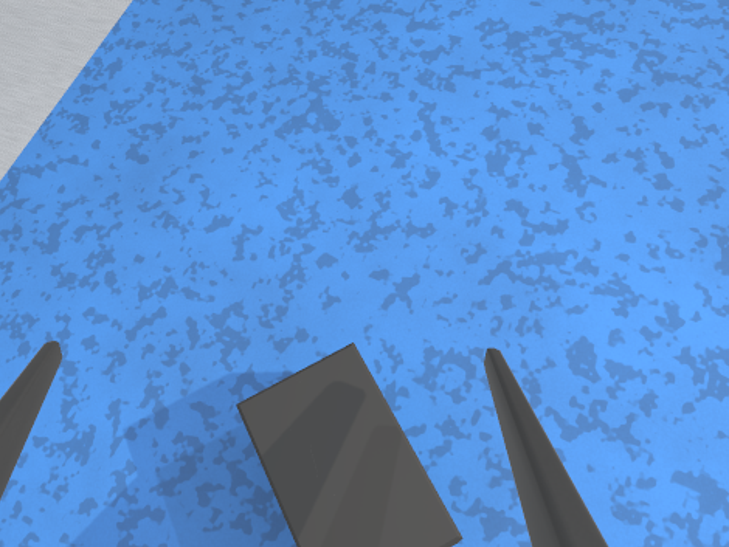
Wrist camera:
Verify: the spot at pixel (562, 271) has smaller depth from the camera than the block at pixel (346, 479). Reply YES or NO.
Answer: NO
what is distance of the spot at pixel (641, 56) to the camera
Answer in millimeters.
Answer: The camera is 260 millimeters from the spot at pixel (641, 56).
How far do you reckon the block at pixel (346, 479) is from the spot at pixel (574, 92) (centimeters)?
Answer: Just about 17.5 centimeters.
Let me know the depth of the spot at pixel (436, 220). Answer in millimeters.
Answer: It's roughly 235 millimeters from the lens.
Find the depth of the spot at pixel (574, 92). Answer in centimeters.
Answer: Close to 25.5 centimeters.
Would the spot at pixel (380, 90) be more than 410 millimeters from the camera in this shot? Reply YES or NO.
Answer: NO
